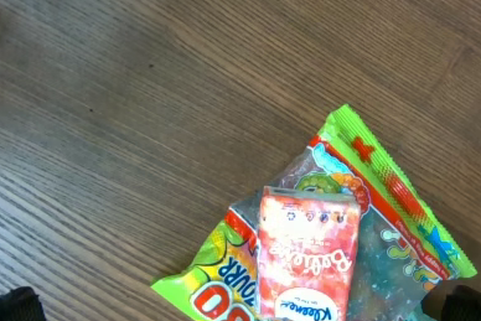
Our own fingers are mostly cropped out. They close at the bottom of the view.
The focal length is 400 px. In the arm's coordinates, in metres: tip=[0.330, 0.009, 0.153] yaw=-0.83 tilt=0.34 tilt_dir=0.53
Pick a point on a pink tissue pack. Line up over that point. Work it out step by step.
Pink tissue pack: at (309, 254)
Spot straight below the gripper: (226, 186)
Gap right in the image ≈ 0.042 m
Gap up in the image ≈ -0.026 m
Image right, in the arm's axes = (cos(yaw), sin(yaw)) = (cos(-0.83), sin(-0.83)) = (0.675, -0.738)
Image up, in the arm's axes = (-sin(yaw), cos(yaw)) = (0.738, 0.675)
Move = gap right · image right + gap up · image up = 0.042 · (0.675, -0.738) + (-0.026) · (0.738, 0.675) = (0.009, -0.049) m
Target = tip + move = (0.330, 0.009) + (0.009, -0.049) = (0.339, -0.040) m
Length of the move = √(0.009² + (-0.049)²) = 0.050 m
Lined up before moving (within 0.02 m)? 0.050 ≥ 0.02, so no
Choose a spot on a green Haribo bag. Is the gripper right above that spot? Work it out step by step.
Green Haribo bag: at (393, 250)
Spot straight below the gripper: (226, 186)
Gap right in the image ≈ 0.098 m
Gap up in the image ≈ -0.033 m
Image right, in the arm's axes = (cos(yaw), sin(yaw)) = (cos(-0.83), sin(-0.83)) = (0.675, -0.738)
Image up, in the arm's axes = (-sin(yaw), cos(yaw)) = (0.738, 0.675)
Move = gap right · image right + gap up · image up = 0.098 · (0.675, -0.738) + (-0.033) · (0.738, 0.675) = (0.042, -0.095) m
Target = tip + move = (0.330, 0.009) + (0.042, -0.095) = (0.372, -0.086) m
Length of the move = √(0.042² + (-0.095)²) = 0.104 m
Lined up (within 0.02 m)? 0.104 ≥ 0.02, so no
